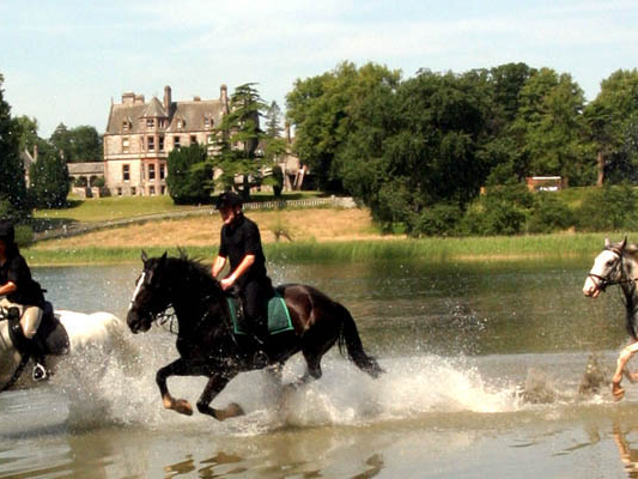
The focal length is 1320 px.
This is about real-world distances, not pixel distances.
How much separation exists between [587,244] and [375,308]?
2332 centimetres

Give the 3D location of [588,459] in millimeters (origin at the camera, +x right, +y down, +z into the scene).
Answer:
(2388, 1952, 11865)

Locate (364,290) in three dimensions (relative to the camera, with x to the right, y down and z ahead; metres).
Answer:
(1.32, 1.49, 38.78)

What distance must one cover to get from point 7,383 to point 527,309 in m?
17.5

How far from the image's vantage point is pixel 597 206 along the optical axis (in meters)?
69.7

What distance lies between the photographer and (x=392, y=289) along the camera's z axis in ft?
128

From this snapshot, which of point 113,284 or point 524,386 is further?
point 113,284

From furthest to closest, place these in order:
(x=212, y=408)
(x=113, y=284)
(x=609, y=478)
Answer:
(x=113, y=284)
(x=212, y=408)
(x=609, y=478)

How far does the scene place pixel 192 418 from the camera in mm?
14664

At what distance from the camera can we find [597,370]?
50.2ft

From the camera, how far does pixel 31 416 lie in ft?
50.8

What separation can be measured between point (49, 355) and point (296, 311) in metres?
2.68

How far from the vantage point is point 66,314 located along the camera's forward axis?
47.4 ft

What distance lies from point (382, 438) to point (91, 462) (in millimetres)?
2893

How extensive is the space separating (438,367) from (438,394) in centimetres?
103

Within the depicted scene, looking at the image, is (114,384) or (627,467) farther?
(114,384)

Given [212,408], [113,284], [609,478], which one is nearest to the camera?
[609,478]

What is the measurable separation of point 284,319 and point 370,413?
170 centimetres

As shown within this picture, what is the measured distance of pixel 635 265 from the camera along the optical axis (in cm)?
1549

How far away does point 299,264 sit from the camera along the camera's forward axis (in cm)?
5522

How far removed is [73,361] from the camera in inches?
554

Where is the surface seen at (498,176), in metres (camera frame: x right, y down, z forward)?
(10.78, -3.78, 80.14)
